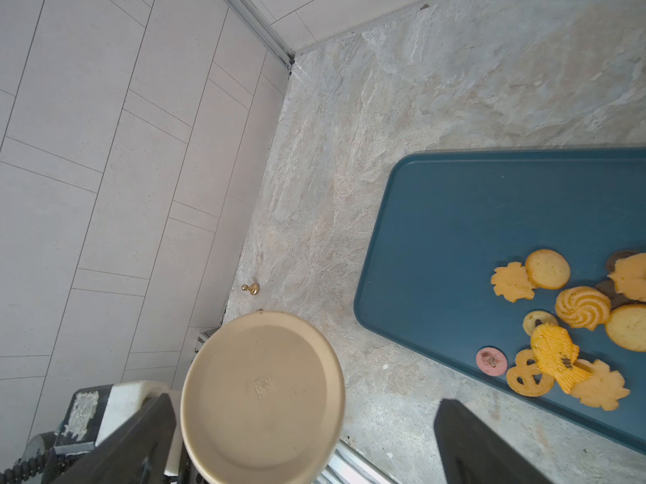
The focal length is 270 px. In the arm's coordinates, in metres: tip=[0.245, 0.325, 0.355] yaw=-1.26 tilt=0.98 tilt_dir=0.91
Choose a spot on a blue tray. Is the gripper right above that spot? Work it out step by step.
Blue tray: at (471, 210)
Going straight down, the gripper lands at: (479, 364)
Error right in the picture ≈ 0.020 m (measured in the arm's xy plane; from this camera angle, the point appears left of the landing spot)
Error up in the picture ≈ 0.187 m
Picture right, in the arm's axes = (cos(yaw), sin(yaw)) = (cos(-1.26), sin(-1.26)) = (0.306, -0.952)
Picture up, in the arm's axes = (-sin(yaw), cos(yaw)) = (0.952, 0.306)
Move = error right · picture right + error up · picture up = 0.020 · (0.306, -0.952) + 0.187 · (0.952, 0.306) = (0.184, 0.038) m
Goal = tip + move = (0.245, 0.325) + (0.184, 0.038) = (0.429, 0.363) m
Distance to move = √(0.184² + 0.038²) = 0.188 m
Lined up (within 0.02 m)? 0.188 ≥ 0.02, so no
